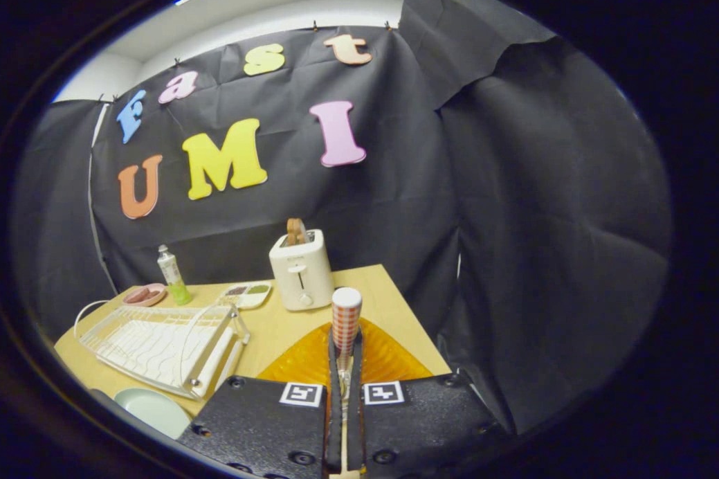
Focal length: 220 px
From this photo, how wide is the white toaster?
About 4.9 inches across.
